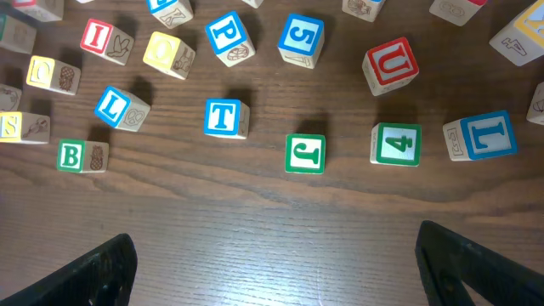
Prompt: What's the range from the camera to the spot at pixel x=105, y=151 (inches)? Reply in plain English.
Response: Measured from the camera, the spot at pixel x=105, y=151 is 11.1 in away.

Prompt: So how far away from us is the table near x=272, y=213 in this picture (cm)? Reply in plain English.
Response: Along the camera's viewing axis, the table near x=272, y=213 is 24.7 cm out.

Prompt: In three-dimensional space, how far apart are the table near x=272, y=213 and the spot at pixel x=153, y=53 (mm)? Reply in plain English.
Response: The spot at pixel x=153, y=53 lies at a distance from the table near x=272, y=213 of about 178 mm.

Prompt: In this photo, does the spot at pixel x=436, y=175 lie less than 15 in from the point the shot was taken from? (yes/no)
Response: Yes.

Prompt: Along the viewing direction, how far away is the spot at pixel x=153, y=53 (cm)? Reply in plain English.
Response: The z-distance from the camera to the spot at pixel x=153, y=53 is 24.5 cm.

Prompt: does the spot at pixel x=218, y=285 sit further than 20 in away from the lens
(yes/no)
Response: No.

